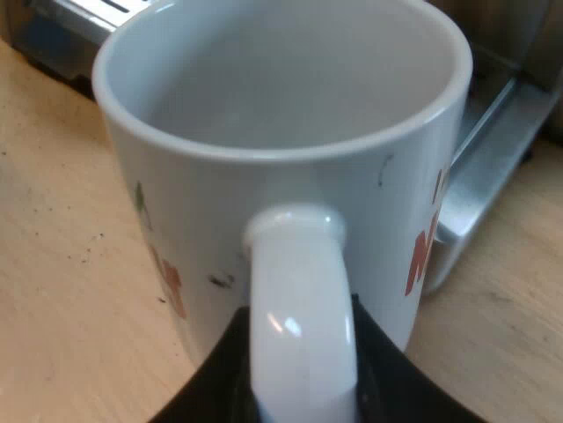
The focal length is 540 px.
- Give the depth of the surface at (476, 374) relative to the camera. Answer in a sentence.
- The surface at (476, 374) has a depth from the camera of 26.1 cm.
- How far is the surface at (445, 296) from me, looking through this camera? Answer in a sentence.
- The camera is separated from the surface at (445, 296) by 28.5 cm.
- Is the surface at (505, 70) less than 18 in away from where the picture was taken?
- Yes.
